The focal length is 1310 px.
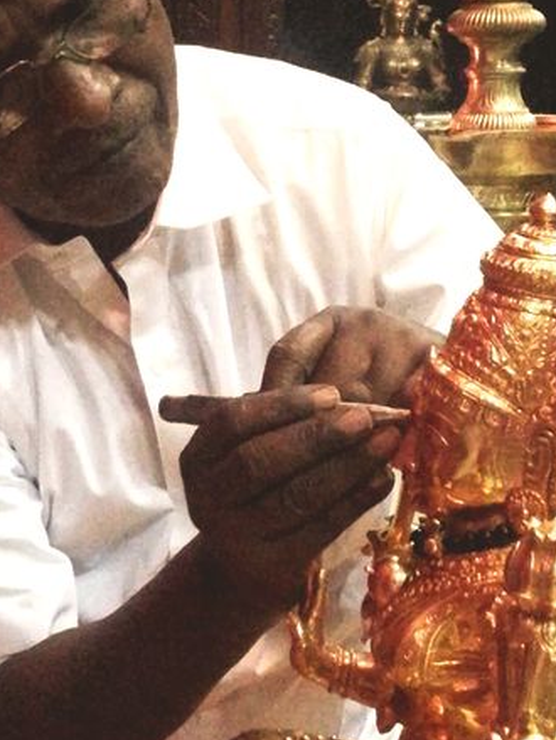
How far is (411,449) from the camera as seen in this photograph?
89 centimetres

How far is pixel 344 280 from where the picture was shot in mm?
1292

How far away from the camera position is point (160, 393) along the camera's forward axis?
47.3 inches

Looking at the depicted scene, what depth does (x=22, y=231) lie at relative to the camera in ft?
3.74

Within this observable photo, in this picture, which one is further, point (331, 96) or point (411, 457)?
point (331, 96)

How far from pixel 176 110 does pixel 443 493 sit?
390mm

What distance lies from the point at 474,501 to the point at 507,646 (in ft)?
0.36

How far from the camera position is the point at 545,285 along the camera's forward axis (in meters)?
0.86

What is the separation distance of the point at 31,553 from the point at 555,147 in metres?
2.15

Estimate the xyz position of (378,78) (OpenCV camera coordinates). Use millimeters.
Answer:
(334, -968, 4393)

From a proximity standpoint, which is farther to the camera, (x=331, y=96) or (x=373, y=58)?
(x=373, y=58)

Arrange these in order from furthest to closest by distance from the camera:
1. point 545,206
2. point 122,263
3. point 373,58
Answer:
point 373,58
point 122,263
point 545,206

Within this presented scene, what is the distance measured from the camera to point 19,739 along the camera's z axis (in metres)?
1.12

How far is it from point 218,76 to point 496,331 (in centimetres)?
56

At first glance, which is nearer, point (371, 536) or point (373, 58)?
point (371, 536)

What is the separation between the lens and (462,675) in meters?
0.89

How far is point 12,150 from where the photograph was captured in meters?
0.94

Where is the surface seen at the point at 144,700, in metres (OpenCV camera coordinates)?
(-0.11, 0.27, 1.07)

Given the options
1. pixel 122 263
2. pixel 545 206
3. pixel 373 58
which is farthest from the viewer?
pixel 373 58

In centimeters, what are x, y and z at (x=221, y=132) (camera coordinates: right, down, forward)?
(-5, -22, 124)

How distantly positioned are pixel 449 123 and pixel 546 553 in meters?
2.56

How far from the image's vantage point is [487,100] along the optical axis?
3.17 metres

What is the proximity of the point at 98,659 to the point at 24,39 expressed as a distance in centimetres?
49
